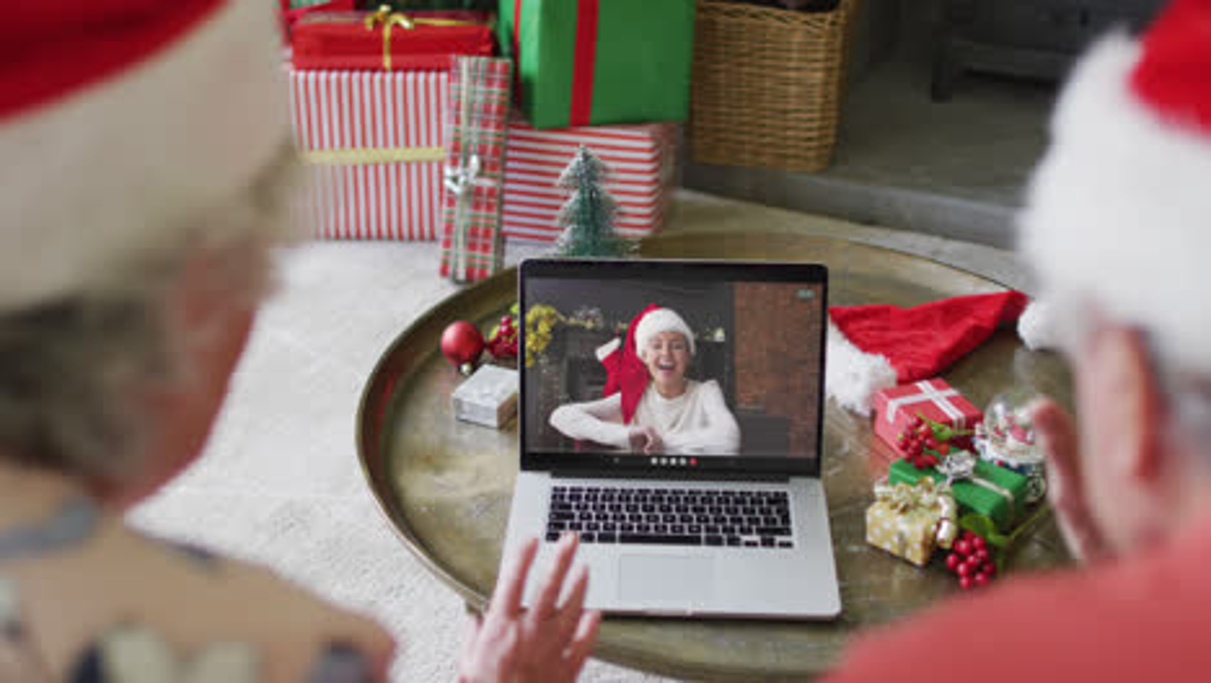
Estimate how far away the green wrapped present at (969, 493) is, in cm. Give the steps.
Endpoints: (896, 459), (1023, 516)
True span ≈ 16.6 cm
Span in the image = √((1023 - 896)² + (516 - 459)²) = 139 px
Focal length ≈ 1070 px
Depth = focal length · true span / span in the image = 1070 · 16.6 / 139 = 127.8 cm
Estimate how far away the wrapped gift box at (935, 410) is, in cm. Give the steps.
Endpoints: (873, 419), (982, 411)
True span ≈ 14.3 cm
Span in the image = √((982 - 873)² + (419 - 411)²) = 109 px
Depth = focal length · true span / span in the image = 1070 · 14.3 / 109 = 140.4 cm
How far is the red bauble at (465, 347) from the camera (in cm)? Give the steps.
Endpoints: (442, 331), (478, 364)
True span ≈ 7.1 cm
Span in the image = √((478 - 442)² + (364 - 331)²) = 49 px
Depth = focal length · true span / span in the image = 1070 · 7.1 / 49 = 155.0 cm
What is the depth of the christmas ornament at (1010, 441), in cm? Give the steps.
Endpoints: (1007, 392), (1028, 504)
True span ≈ 14.0 cm
Span in the image = √((1028 - 1007)² + (504 - 392)²) = 114 px
Depth = focal length · true span / span in the image = 1070 · 14.0 / 114 = 131.4 cm
